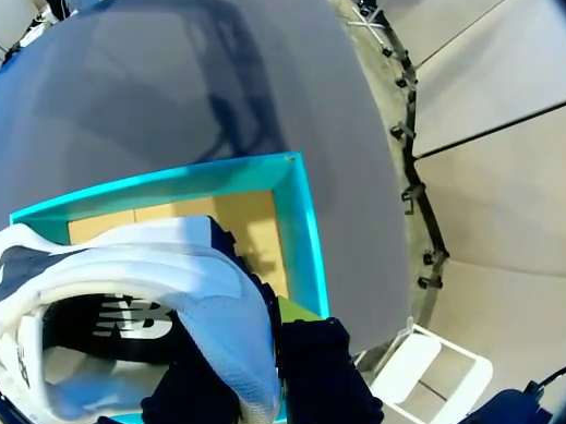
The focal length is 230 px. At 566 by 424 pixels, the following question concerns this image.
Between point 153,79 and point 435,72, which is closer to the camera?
point 153,79

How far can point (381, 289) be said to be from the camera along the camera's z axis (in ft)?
1.232

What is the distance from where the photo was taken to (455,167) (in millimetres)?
907

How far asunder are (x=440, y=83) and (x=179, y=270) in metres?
1.598

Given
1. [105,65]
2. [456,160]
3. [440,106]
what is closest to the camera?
[105,65]

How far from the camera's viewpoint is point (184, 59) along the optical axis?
1.062 ft

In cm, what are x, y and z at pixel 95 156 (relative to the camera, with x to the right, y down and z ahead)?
(-31.3, -9.4, 28.5)

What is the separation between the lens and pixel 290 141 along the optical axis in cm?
35.3

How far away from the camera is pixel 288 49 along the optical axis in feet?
1.196

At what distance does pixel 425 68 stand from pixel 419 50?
0.583 feet

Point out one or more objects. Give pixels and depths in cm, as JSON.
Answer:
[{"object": "white shoe", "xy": [124, 281], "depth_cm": 6.6}]

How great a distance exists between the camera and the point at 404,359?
0.812m

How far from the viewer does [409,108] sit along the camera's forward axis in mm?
1355

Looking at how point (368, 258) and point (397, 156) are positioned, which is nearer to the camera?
point (368, 258)

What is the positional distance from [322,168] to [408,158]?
1.211 m

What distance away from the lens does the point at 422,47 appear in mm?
1129

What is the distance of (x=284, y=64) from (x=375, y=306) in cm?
47.0

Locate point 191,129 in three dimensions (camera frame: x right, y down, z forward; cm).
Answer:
(-14.1, -13.0, 32.2)
